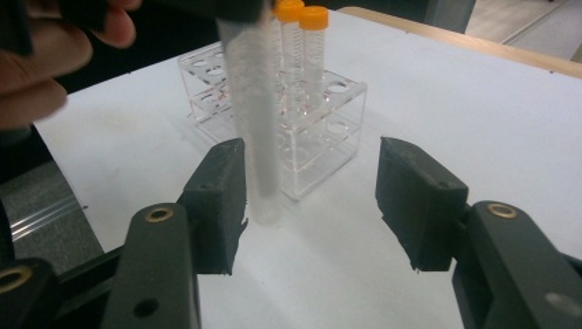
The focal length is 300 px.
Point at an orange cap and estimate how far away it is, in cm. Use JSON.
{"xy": [313, 17], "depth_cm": 20.3}
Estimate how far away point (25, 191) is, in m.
1.19
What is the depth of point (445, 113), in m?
0.32
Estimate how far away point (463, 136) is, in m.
0.29
